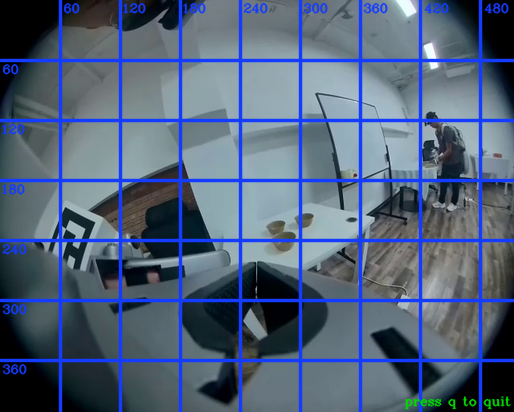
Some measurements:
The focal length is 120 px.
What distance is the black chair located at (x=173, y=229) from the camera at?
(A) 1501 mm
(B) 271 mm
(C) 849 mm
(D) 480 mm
C

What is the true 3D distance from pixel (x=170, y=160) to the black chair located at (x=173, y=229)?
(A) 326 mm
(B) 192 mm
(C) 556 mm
C

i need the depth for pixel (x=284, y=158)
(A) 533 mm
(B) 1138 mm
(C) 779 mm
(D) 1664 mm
B

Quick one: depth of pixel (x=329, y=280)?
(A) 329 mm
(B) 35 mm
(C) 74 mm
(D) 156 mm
C

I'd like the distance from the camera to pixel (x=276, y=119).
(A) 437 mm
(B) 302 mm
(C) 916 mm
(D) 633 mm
C

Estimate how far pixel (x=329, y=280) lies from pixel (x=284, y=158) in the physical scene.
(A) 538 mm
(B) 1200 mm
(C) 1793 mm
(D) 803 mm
B

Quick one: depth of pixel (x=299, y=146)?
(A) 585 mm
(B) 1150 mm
B

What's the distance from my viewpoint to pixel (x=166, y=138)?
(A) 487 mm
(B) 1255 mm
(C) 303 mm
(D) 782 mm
D

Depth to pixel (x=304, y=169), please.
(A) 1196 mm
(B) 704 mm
A

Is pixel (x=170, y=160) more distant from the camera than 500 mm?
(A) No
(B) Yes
B

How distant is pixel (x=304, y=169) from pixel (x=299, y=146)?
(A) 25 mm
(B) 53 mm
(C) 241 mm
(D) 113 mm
C

